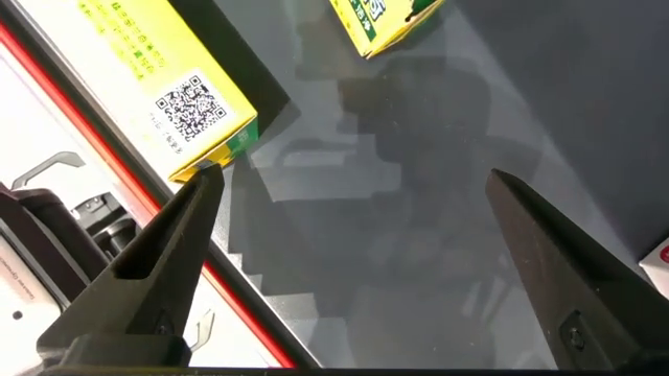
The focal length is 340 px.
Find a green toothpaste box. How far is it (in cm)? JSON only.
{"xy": [167, 84], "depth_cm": 10.2}
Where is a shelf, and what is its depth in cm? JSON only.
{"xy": [418, 251], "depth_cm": 17.1}
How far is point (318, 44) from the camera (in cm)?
15.6
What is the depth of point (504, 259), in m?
0.178
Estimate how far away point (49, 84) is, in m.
0.136
